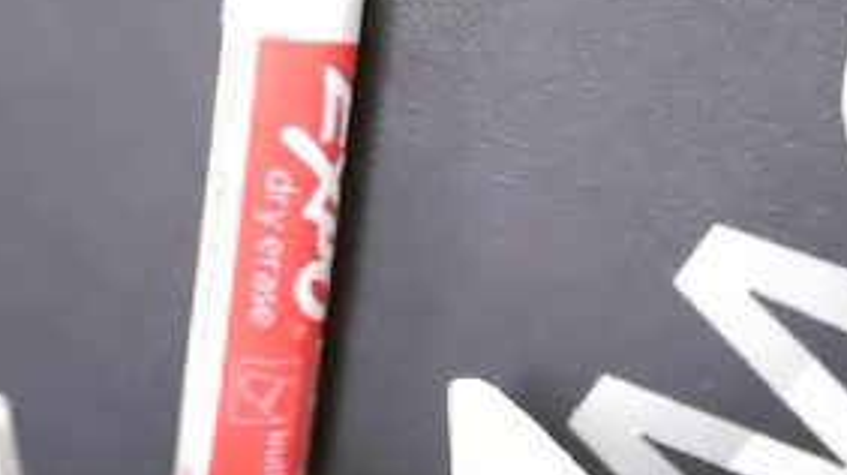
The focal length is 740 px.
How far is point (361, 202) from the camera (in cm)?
13.2
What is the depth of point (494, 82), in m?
0.12
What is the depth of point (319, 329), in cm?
13.0
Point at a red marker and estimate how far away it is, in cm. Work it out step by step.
Location: (271, 254)
Edges: (210, 151), (345, 165)
Size in the image = sqrt((345 - 210)^2 + (165 - 151)^2) = 136 px
Physical size: about 2.2 cm
Distance from the camera = focal length * physical size / size in the image = 740 * 2.2 / 136 = 12.0 cm
